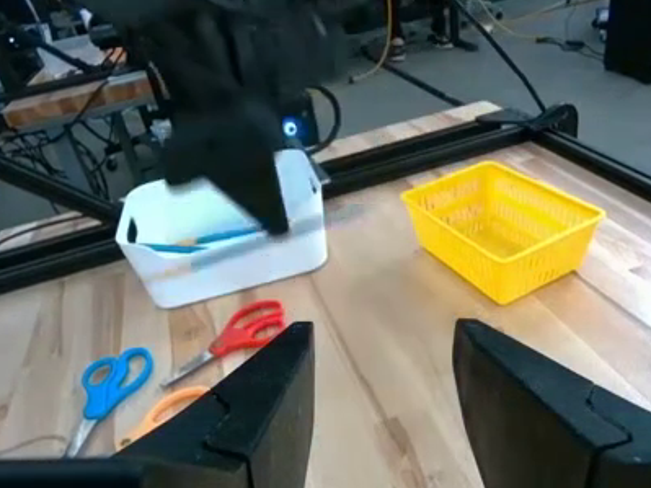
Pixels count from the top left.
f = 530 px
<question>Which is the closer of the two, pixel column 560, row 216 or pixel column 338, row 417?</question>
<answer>Pixel column 338, row 417</answer>
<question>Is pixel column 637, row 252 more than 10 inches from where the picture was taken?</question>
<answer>Yep</answer>
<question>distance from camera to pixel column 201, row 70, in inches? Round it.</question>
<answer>12 inches</answer>
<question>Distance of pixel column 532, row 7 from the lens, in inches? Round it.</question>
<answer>184 inches</answer>
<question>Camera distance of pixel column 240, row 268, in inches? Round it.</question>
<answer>20 inches</answer>
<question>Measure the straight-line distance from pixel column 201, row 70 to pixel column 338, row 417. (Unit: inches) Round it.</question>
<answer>10 inches</answer>
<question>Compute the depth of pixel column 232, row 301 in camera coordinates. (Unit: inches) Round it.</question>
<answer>20 inches</answer>
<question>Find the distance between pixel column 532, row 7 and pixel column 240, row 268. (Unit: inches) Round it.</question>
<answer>199 inches</answer>
